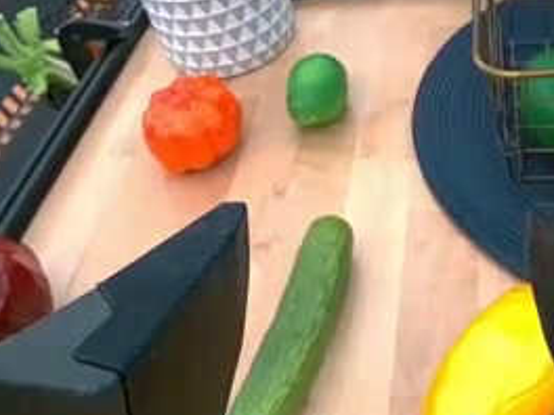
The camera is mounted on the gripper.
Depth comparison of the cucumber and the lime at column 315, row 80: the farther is the lime.
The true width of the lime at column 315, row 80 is 4.6 centimeters.
